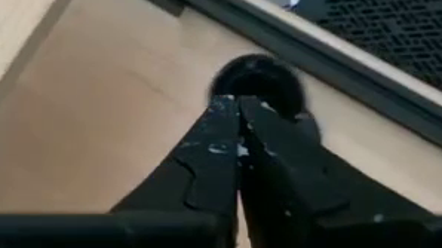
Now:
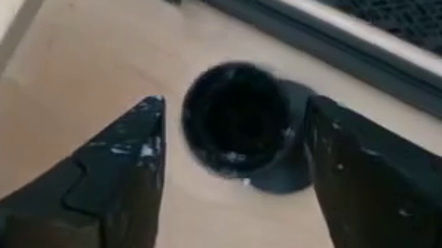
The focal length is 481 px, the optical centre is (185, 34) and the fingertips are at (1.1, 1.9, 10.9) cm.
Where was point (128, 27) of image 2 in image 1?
[131, 35]
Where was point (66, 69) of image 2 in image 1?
[68, 71]
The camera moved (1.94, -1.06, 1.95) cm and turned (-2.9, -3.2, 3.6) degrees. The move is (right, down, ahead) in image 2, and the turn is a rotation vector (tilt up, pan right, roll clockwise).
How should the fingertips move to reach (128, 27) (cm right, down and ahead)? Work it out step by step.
Match in image 1: (131, 35)
Lens distortion: small
Corrected for the turn = (131, 35) rotated by (2.9, 3.2, -3.6) degrees = (157, 13)
Shift in x = 157 - 128 = 29 px
Pixels from centre = 157 - 185 = -28 px
Depth = (focal length · move right - pixels from centre · move ahead) / shift = (481 · 1.94 - (-28) · 1.95) / 29 = (933.14 - (-54.6)) / 29 = 987.74 / 29 = 34.1 cm
Right of the camera = (x - centre x) · depth / focal length = (128 - 185) · 34.1 / 481 = -4.0 cm
Down from the camera = (y - centre y) · depth / focal length = (27 - 34) · 34.1 / 481 = -0.5 cm
Offset = (right, down, depth) - fingertips = (-4.0, -0.5, 34.1) - (1.1, 1.9, 10.9) = (-5.1, -2.4, 23.2) cm
If I closed now, would that point be between the fingertips? no
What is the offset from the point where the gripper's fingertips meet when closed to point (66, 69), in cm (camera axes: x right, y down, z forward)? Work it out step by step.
Match in image 1: (68, 71)
Lens distortion: small
Corrected for the turn = (68, 71) rotated by (2.9, 3.2, -3.6) degrees = (98, 53)
Shift in x = 98 - 66 = 32 px
Pixels from centre = 98 - 185 = -87 px
Depth = (focal length · move right - pixels from centre · move ahead) / shift = (481 · 1.94 - (-87) · 1.95) / 32 = (933.14 - (-169.65)) / 32 = 1102.79 / 32 = 34.5 cm
Right of the camera = (x - centre x) · depth / focal length = (66 - 185) · 34.5 / 481 = -8.5 cm
Down from the camera = (y - centre y) · depth / focal length = (69 - 34) · 34.5 / 481 = 2.5 cm
Offset = (right, down, depth) - fingertips = (-8.5, 2.5, 34.5) - (1.1, 1.9, 10.9) = (-9.6, 0.6, 23.6) cm
If I closed now, would that point be between the fingertips? no
